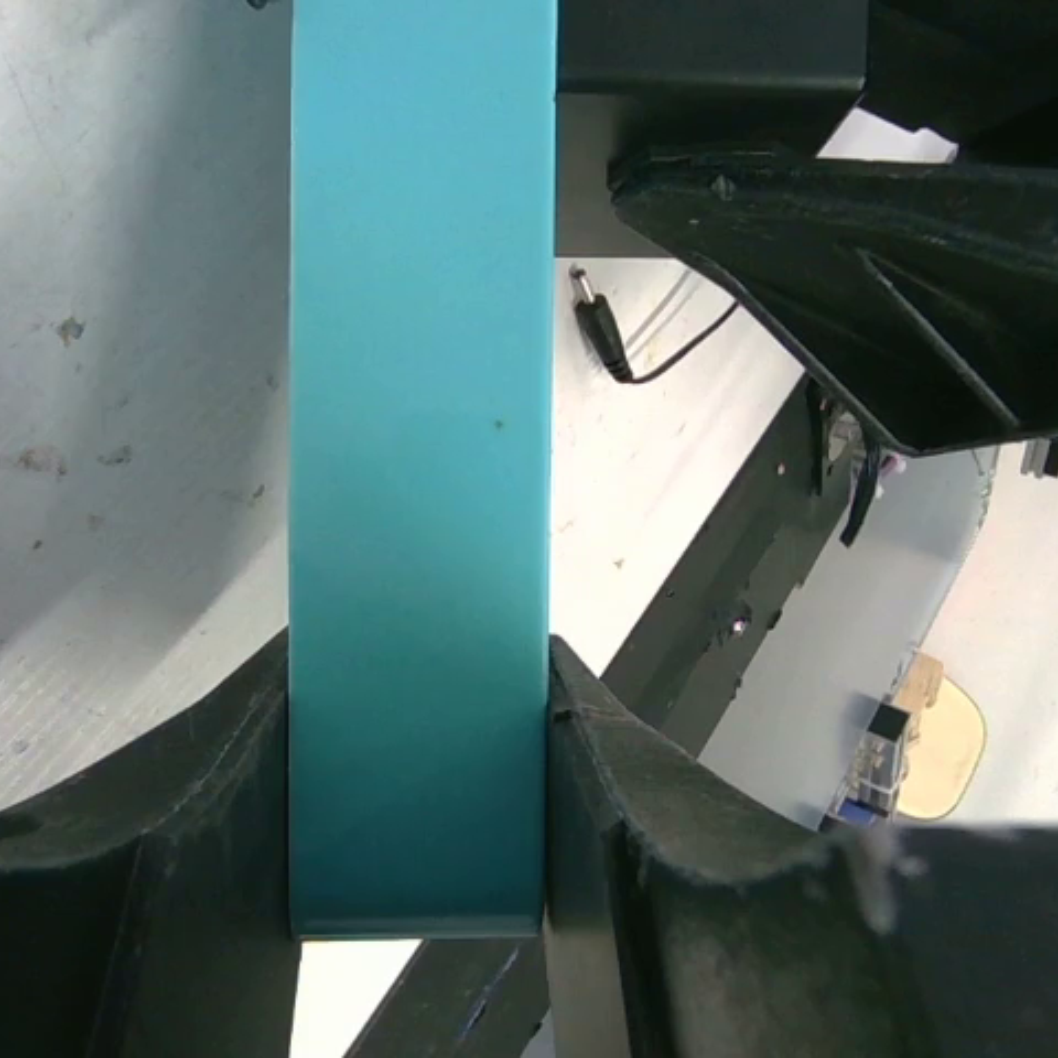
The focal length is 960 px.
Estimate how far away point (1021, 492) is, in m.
2.682
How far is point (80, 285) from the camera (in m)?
0.141
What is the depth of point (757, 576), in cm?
43.1
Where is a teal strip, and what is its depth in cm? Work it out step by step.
Location: (424, 78)
Opposite edges: (294, 467), (548, 469)
Apparent size = √((548 − 294)² + (469 − 467)²) = 254 px
True size ≈ 2.9 cm
Distance = focal length × true size ÷ apparent size = 960 × 2.9 ÷ 254 = 11.0 cm
